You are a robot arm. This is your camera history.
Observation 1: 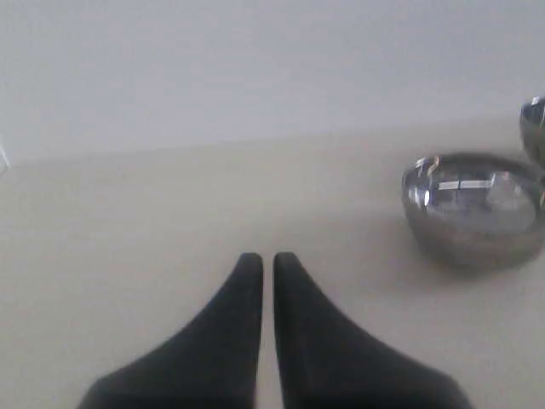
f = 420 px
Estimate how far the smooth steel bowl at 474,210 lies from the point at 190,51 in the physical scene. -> 44 cm
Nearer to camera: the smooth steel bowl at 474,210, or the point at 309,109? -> the smooth steel bowl at 474,210
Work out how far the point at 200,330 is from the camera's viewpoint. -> 7 cm
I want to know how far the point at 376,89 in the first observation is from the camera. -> 66 cm
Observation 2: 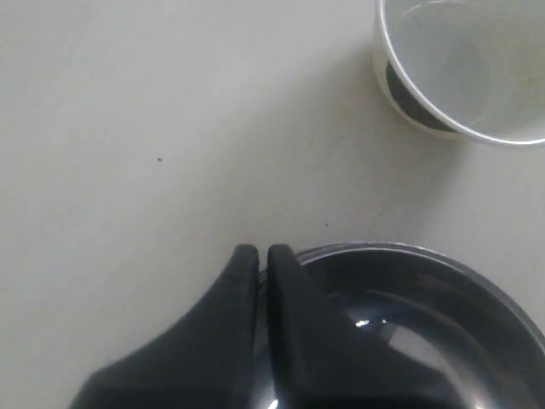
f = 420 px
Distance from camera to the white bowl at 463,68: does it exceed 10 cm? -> yep
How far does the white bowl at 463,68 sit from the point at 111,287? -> 23 cm
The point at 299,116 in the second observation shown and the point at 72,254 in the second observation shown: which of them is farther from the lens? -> the point at 299,116 in the second observation shown
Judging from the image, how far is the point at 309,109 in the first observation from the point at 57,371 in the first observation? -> 49 cm
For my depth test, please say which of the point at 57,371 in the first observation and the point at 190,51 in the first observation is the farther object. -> the point at 190,51 in the first observation
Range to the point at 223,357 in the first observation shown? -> 6 cm
